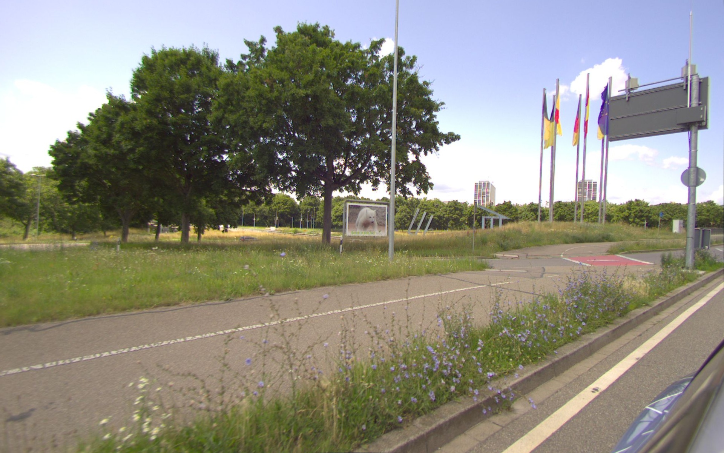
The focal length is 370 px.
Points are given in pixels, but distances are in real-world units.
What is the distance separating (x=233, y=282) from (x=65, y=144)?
31.2 metres

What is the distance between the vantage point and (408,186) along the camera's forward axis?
23.2 m

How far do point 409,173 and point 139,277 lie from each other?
16855mm

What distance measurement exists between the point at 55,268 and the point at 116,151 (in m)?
17.8

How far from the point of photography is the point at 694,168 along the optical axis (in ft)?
37.3

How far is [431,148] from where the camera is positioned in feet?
69.3

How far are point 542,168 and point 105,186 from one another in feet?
174

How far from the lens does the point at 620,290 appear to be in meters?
5.77

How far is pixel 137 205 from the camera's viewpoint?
111 ft

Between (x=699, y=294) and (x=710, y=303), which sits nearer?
(x=710, y=303)

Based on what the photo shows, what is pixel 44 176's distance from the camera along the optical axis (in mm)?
30472

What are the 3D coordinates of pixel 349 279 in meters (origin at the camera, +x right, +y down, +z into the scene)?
(-0.15, 1.11, 7.54)

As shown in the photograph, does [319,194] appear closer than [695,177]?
No

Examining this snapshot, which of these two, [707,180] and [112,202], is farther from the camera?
[112,202]

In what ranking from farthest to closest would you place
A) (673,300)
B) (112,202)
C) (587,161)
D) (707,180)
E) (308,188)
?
(587,161) > (112,202) > (308,188) > (707,180) > (673,300)

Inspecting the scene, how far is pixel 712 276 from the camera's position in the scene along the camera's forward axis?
32.4 feet

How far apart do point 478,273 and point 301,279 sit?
16.1 feet

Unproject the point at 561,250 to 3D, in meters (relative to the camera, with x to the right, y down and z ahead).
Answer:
(12.90, 1.73, 23.64)

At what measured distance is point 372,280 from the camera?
25.7ft

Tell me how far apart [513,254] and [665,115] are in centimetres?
1092

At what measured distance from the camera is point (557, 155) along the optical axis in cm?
4999

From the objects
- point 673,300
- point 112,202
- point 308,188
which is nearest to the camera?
point 673,300

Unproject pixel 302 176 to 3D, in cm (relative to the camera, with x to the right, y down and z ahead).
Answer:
(-346, -280, 2395)
